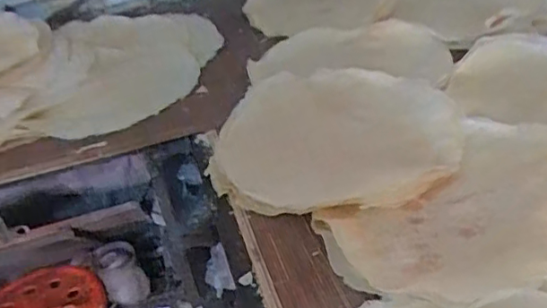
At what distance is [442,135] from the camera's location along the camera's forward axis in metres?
0.82

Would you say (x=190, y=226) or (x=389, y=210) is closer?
(x=389, y=210)

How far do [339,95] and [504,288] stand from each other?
42.6 cm

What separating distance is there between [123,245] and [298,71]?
2.592 ft

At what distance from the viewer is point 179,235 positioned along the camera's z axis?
1027mm

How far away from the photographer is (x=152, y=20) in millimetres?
1339

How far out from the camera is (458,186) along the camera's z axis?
73.3 centimetres

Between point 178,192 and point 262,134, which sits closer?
point 262,134

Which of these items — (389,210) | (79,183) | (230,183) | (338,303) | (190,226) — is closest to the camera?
(338,303)

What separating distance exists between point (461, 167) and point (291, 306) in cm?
31.1

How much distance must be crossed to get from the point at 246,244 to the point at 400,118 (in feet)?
1.05

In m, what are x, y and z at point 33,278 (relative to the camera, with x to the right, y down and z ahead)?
(-0.509, 0.265, 1.197)

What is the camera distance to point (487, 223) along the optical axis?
0.68 m

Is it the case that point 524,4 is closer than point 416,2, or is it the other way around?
point 524,4

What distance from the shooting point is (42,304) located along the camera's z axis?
45.90 inches

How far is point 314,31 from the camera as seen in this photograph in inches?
43.49

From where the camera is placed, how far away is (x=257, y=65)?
3.379 ft

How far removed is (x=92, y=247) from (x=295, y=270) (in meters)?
1.02

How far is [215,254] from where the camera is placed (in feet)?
3.58

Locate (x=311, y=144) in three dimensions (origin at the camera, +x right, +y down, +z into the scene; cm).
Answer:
(5.6, -1.4, 82.2)

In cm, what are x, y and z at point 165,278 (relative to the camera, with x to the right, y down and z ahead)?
(-31.1, 36.1, 162.7)

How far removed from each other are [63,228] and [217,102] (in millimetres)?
560

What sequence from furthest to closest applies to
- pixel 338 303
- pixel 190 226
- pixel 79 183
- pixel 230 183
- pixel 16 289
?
1. pixel 79 183
2. pixel 16 289
3. pixel 190 226
4. pixel 230 183
5. pixel 338 303
